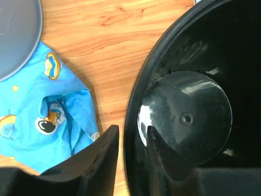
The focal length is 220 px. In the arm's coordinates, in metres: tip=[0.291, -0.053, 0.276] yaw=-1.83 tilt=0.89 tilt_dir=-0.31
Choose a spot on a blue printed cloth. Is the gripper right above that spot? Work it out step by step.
Blue printed cloth: pixel (47, 120)
Where the gripper would land: (132, 130)
Offset right in the picture ≈ -0.130 m
Offset up in the picture ≈ -0.005 m, after correcting for the viewing angle (in raw pixels, the point is above the landing spot)
Picture right, in the arm's axes = (cos(yaw), sin(yaw)) = (cos(-1.83), sin(-1.83)) = (-0.256, -0.967)
Picture up, in the arm's axes = (-sin(yaw), cos(yaw)) = (0.967, -0.256)
Move = offset right × picture right + offset up × picture up = -0.130 × (-0.256, -0.967) + (-0.005) × (0.967, -0.256) = (0.028, 0.127) m
Goal = tip + move = (0.291, -0.053) + (0.028, 0.127) = (0.319, 0.074) m
Length of the move = √(0.028² + 0.127²) = 0.130 m
Lined up (within 0.02 m)? 0.130 ≥ 0.02, so no
